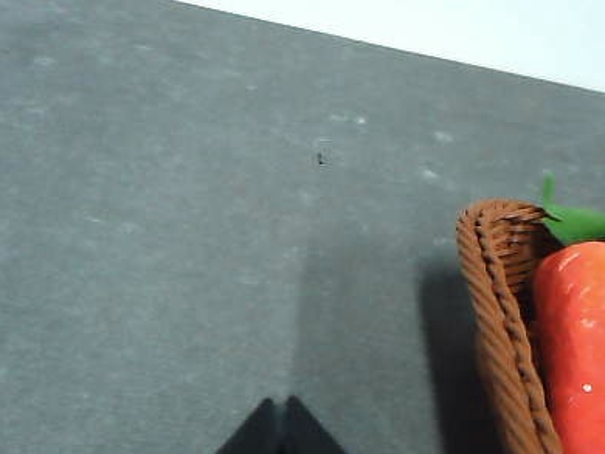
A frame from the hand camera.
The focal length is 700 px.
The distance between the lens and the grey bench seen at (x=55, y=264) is 13.1 inches.
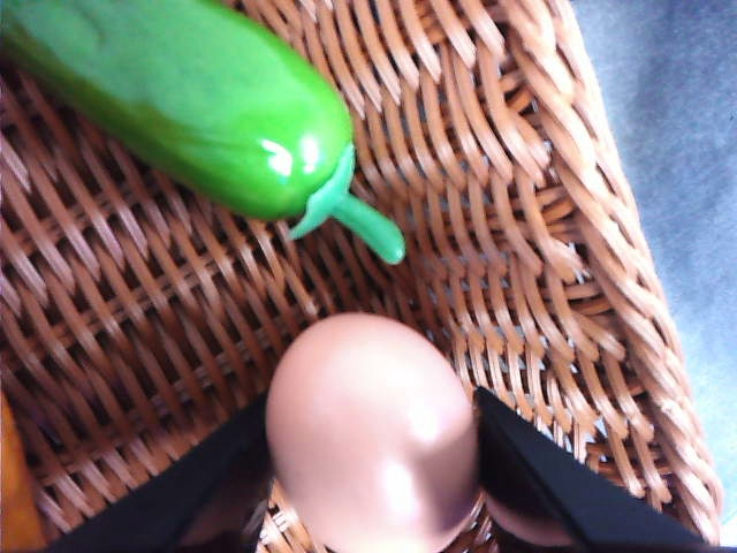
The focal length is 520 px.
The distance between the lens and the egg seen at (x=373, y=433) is 3.6 inches.
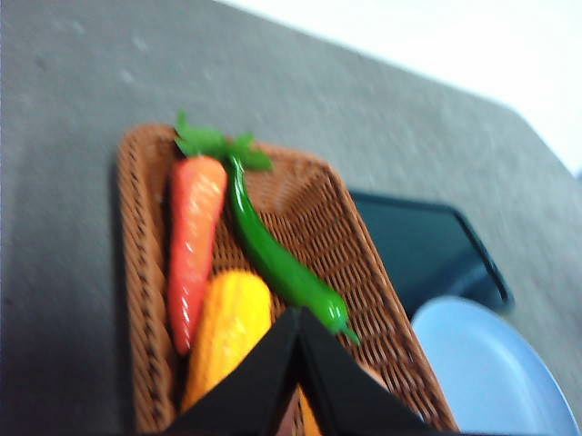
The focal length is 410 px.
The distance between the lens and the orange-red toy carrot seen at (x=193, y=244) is 11.1 inches.
